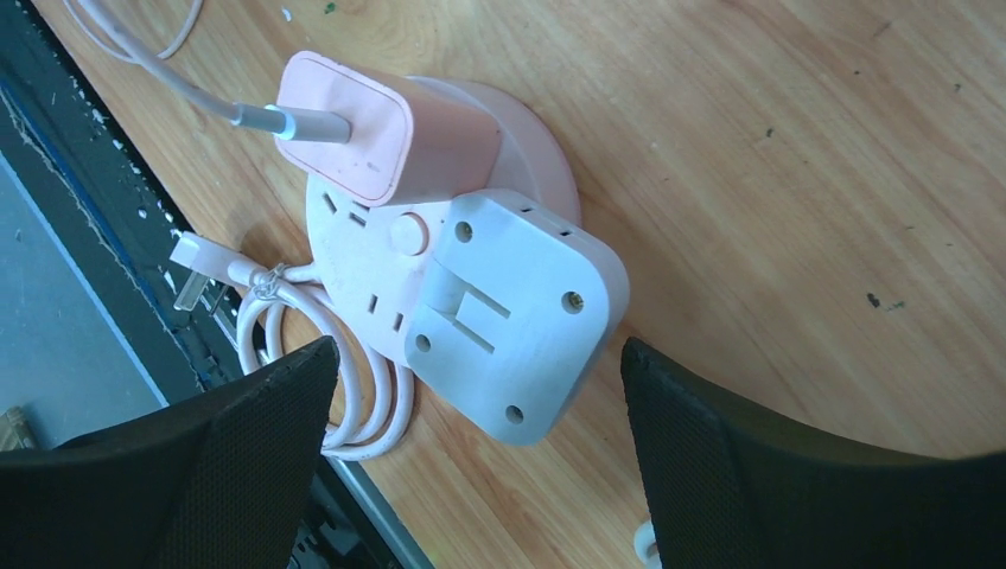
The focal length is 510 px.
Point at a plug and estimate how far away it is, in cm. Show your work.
Pixel: (522, 305)
Edge pixels: (427, 266), (592, 366)
Apparent size = √((592 − 427)² + (366 − 266)²) = 193 px
True size ≈ 5.5 cm
Distance from the camera = focal length × true size ÷ apparent size = 510 × 5.5 ÷ 193 = 14.5 cm
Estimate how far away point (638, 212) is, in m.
0.162
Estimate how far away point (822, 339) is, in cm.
14.5
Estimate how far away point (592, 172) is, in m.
0.166
